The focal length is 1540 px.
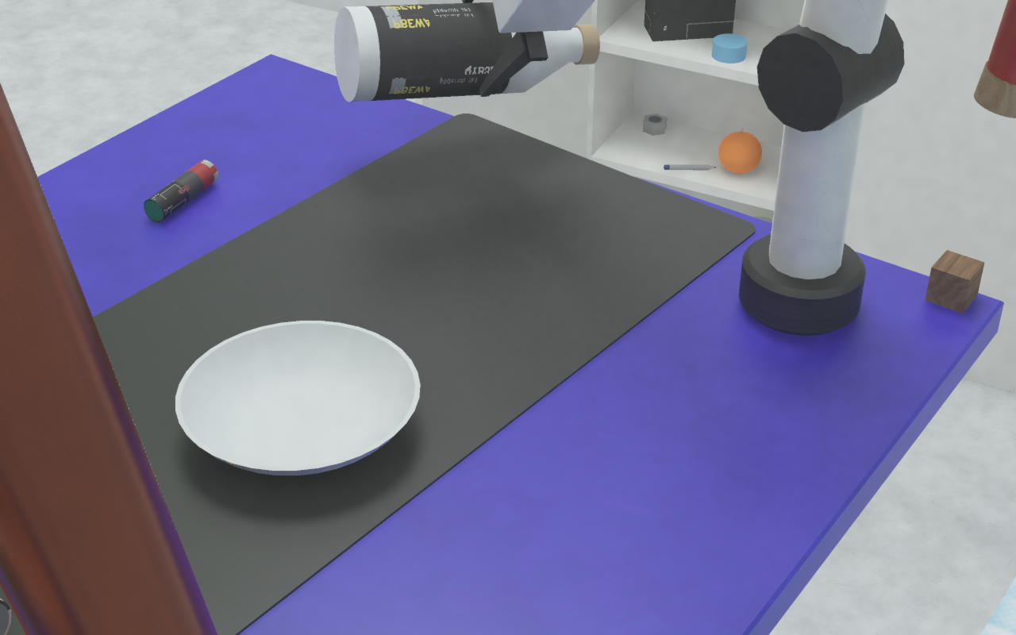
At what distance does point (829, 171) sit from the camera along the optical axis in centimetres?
93.5

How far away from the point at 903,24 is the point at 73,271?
1.987 m

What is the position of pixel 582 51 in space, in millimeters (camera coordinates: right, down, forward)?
(56, -201, 1161)

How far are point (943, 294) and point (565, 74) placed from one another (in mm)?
1509

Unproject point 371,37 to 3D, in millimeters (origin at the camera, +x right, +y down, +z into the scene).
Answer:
(-96, -197, 1080)

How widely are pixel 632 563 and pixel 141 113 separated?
260.2cm

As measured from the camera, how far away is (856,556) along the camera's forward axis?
2147 millimetres

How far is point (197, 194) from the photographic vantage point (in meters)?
1.126

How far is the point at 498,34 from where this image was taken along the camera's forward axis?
1.113 metres

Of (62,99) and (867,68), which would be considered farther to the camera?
(62,99)

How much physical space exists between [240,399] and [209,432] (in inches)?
1.60

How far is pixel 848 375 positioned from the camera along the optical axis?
0.955m

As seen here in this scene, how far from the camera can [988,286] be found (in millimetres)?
2372

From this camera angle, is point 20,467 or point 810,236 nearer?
point 20,467

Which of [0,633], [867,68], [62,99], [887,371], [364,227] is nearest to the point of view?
[0,633]

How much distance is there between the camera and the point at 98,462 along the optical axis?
0.412 metres

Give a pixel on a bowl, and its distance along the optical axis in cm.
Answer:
(298, 397), 92.6 cm

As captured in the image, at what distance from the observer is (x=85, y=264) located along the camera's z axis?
1.055 m

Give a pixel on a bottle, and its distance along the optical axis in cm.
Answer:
(440, 51), 109.7 cm
